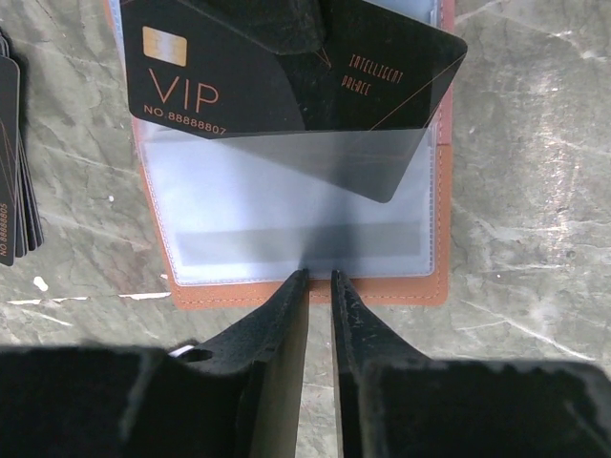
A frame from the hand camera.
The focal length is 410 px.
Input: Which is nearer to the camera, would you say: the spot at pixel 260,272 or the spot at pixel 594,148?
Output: spot at pixel 594,148
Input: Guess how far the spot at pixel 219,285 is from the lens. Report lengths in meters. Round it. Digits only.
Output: 0.16
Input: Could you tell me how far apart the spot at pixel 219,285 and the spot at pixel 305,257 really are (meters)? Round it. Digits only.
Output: 0.04
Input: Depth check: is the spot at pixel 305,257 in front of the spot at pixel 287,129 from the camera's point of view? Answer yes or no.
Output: no
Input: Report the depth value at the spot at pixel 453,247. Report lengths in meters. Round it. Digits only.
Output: 0.14
